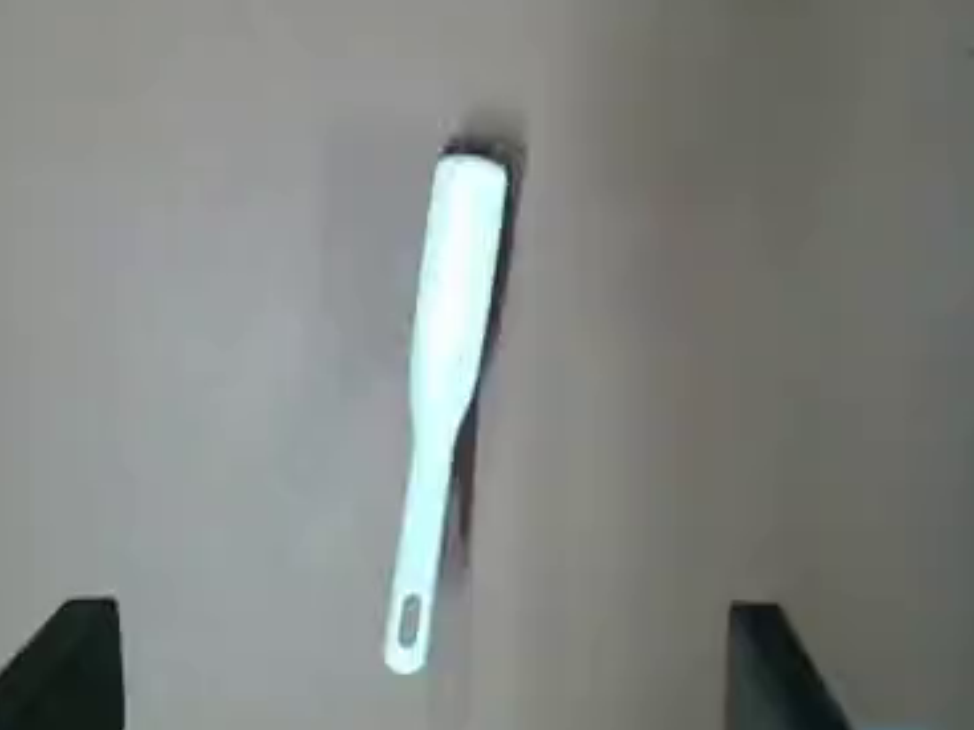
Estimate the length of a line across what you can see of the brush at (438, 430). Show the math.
Physical size ≈ 27.8 cm
Edge pixels: (406, 674), (475, 153)
Apparent size = sqrt((475 - 406)^2 + (674 - 153)^2) = 526 px
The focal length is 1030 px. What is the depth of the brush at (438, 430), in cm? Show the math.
Depth = focal length * physical size / apparent size = 1030 * 27.8 / 526 = 54.4 cm
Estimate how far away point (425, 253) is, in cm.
56.3
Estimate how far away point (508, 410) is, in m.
0.61
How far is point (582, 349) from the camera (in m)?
0.61
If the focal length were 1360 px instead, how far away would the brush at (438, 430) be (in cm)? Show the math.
Depth = focal length * physical size / apparent size = 1360 * 27.8 / 526 = 71.9 cm
